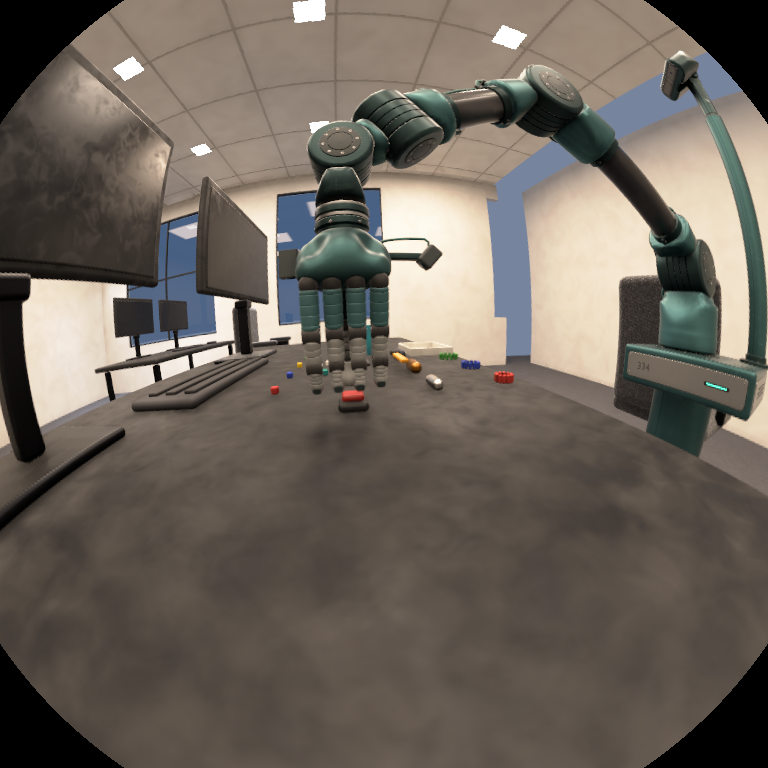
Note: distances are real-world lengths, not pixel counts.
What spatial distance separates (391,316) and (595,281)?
3177 millimetres

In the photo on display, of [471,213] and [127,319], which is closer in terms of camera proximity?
[127,319]

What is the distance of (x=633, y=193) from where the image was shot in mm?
263

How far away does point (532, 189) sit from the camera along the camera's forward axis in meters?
3.752

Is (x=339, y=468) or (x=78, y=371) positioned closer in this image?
(x=339, y=468)

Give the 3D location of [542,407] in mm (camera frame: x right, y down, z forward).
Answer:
(187, 28, 293)

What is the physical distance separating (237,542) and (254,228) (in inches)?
45.06

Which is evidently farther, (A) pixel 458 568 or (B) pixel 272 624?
(A) pixel 458 568

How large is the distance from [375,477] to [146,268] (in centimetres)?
51.1

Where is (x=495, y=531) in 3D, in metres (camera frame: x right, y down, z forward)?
(0.056, 0.074, 0.120)

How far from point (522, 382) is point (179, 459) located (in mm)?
465

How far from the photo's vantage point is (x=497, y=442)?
0.718ft

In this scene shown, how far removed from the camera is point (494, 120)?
24.2 centimetres

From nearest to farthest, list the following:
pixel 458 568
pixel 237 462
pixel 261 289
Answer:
pixel 458 568, pixel 237 462, pixel 261 289

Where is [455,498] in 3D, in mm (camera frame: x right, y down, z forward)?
(42, 68, 152)

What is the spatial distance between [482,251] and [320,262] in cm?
486.2

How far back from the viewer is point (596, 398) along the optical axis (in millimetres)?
2523

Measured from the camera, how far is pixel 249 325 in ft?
2.966

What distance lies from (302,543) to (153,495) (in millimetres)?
125

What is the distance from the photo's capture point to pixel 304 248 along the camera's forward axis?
253 millimetres

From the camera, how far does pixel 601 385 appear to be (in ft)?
9.915

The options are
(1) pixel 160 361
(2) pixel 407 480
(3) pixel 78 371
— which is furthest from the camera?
(3) pixel 78 371

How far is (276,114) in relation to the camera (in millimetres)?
1926
